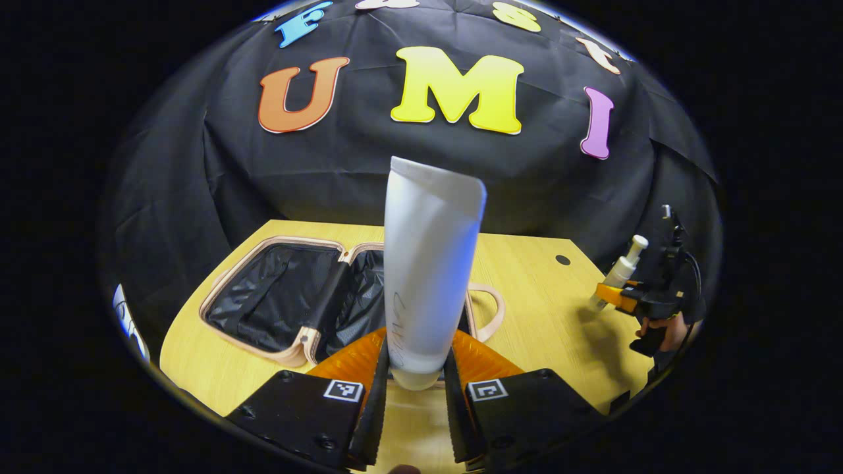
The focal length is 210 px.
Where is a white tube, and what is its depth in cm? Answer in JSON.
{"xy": [435, 196], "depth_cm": 5.9}
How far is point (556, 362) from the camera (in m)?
0.248
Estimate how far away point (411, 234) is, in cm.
6.5
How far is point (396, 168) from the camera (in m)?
0.066
